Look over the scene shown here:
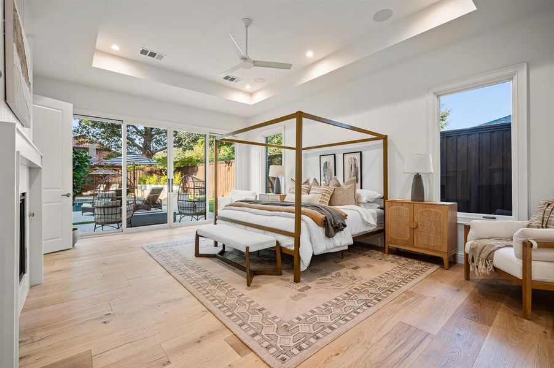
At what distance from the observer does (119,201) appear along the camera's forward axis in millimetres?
5207

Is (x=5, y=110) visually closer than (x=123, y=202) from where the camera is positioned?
Yes

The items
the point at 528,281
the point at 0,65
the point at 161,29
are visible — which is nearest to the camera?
the point at 0,65

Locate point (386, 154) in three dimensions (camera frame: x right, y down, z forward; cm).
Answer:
(171, -46, 410)

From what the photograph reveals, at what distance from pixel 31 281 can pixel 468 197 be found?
5166mm

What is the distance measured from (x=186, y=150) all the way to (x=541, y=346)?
20.1 feet

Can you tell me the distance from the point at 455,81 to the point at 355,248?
8.97ft

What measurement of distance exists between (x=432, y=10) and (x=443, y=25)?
0.23m

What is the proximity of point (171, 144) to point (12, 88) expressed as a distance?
14.1 ft

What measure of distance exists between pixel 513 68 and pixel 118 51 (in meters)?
5.41

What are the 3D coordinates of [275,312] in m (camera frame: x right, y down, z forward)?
(-0.01, 1.03, 2.10)

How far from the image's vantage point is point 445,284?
269cm

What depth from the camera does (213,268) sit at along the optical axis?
3.14 metres

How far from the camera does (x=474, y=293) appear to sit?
246cm

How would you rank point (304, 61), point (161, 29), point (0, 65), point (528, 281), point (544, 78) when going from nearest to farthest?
1. point (0, 65)
2. point (528, 281)
3. point (544, 78)
4. point (161, 29)
5. point (304, 61)

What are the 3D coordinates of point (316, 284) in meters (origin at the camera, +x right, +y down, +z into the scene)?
(0.40, 1.03, 2.66)

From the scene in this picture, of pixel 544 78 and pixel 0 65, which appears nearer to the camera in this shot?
pixel 0 65

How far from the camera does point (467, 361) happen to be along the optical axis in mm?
1548

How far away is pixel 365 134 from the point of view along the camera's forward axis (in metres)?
4.57

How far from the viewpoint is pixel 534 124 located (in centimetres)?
290

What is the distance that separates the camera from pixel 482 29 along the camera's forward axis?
3205 millimetres

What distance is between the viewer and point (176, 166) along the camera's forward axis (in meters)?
5.92

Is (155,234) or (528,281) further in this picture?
(155,234)
